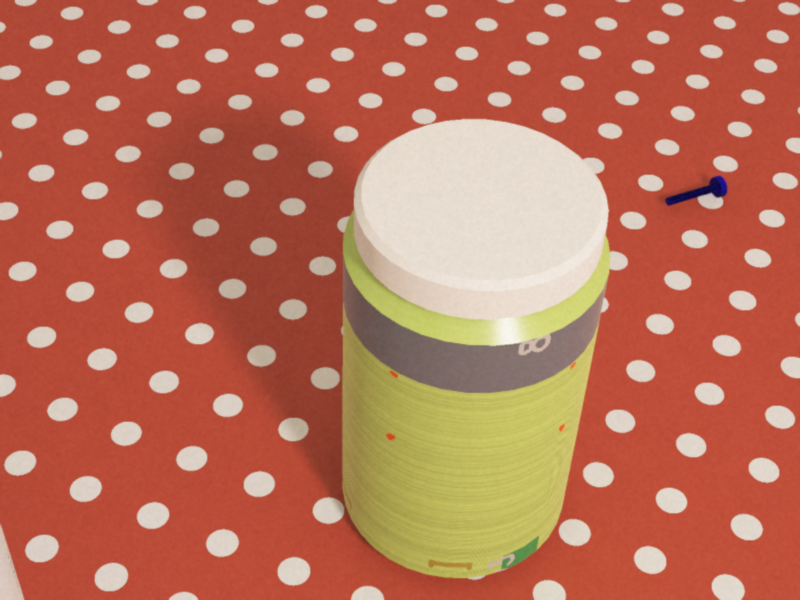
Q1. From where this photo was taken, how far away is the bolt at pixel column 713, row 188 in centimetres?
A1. ~59.6 cm

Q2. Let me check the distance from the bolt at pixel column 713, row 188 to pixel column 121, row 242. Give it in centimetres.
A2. ~25.7 cm

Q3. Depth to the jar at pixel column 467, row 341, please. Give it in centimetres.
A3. ~37.1 cm

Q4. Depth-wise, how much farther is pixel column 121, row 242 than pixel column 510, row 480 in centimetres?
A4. ~15.0 cm

